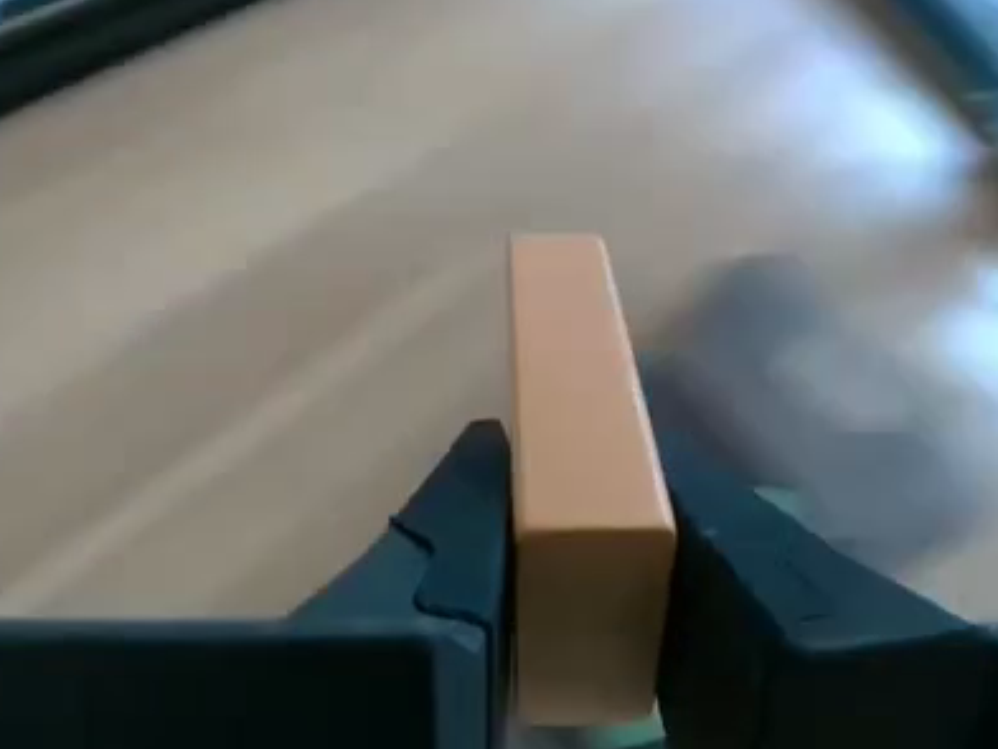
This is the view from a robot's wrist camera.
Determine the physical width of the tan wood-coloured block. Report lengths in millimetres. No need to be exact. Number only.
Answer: 16
